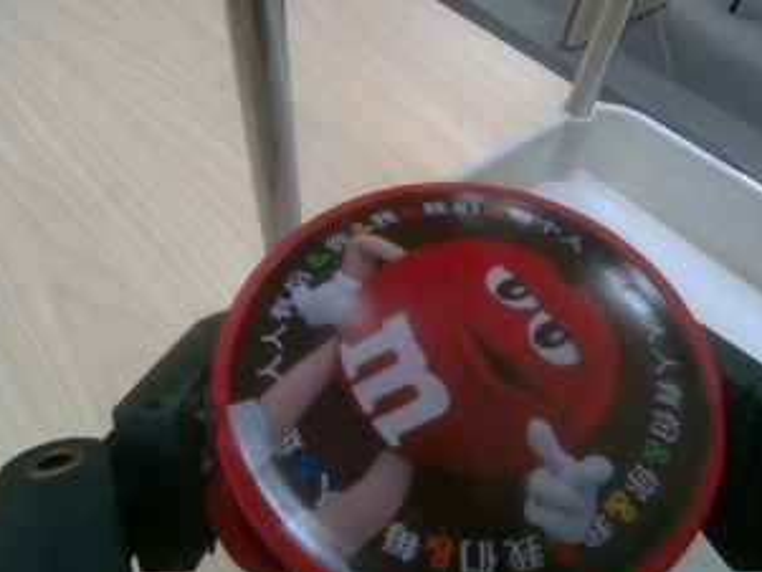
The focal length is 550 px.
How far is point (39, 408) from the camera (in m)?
0.229
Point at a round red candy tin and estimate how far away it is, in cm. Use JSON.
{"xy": [464, 383], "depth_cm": 7.3}
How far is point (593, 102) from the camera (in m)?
0.230
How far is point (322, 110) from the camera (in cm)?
35.5
